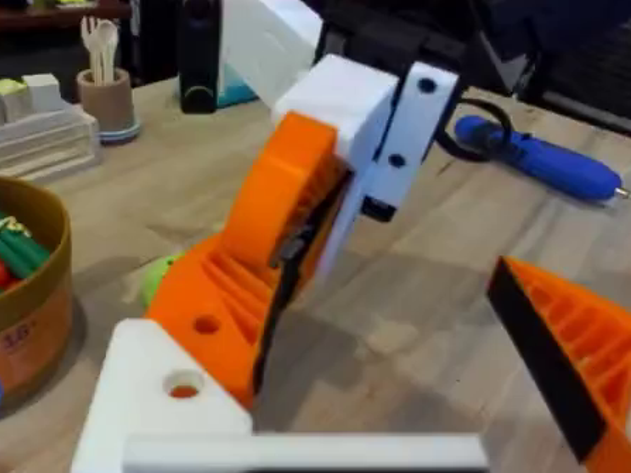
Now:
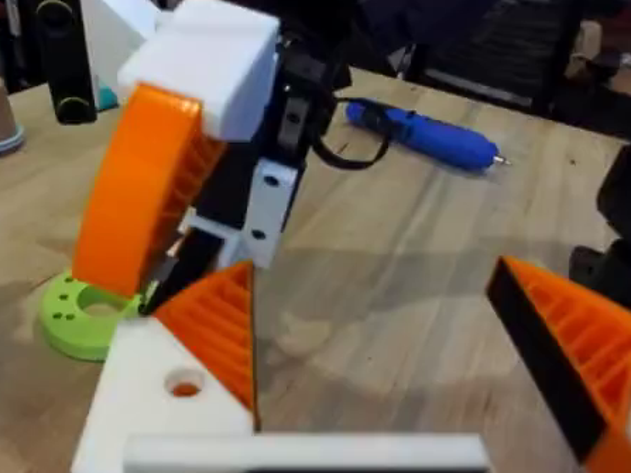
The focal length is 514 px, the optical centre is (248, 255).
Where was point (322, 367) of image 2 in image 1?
[407, 380]
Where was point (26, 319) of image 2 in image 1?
[130, 293]
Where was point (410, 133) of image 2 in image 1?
[522, 156]
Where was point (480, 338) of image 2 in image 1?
hidden
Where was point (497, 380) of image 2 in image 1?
hidden
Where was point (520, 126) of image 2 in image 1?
out of view
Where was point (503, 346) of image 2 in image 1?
hidden
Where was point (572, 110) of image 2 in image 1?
out of view
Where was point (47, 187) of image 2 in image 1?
[157, 176]
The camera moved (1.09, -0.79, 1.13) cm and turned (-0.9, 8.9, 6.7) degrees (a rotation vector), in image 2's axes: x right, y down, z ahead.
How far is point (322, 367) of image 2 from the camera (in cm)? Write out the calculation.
Same point in image 1: (407, 380)
Lens distortion: small
Without the rotation = (407, 380) rotated by (0.9, -8.9, -6.7) degrees = (335, 353)
Parallax in y = 353 − 367 = -14 px
Pixels from centre = 353 − 255 = 98 px
Depth = (focal length × move down − pixels from centre × move ahead) / parallax = (514 × (-0.79) − 98 × 1.13) / (-14) = (-406.06 − 110.74) / (-14) = -516.8 / (-14) = 36.9 cm
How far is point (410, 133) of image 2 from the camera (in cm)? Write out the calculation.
Same point in image 1: (522, 156)
Lens distortion: small
Without the rotation = (522, 156) rotated by (0.9, -8.9, -6.7) degrees = (415, 129)
Parallax in x = 415 − 410 = 5 px, too small to triangulate
Depth ≈ 66.2 cm
